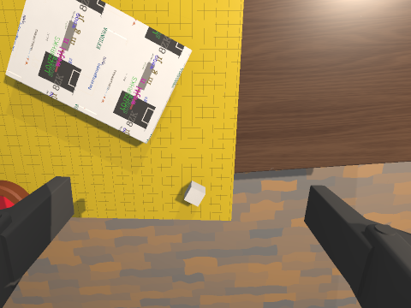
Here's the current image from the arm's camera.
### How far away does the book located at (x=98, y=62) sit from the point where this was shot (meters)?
0.33 m.

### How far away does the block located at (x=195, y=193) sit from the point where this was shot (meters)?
0.39 m.

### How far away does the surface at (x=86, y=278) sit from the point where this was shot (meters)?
1.44 m.

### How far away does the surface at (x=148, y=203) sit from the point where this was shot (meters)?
0.42 m.

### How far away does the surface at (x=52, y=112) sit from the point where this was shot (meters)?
0.37 m.

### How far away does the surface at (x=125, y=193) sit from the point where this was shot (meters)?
0.42 m.

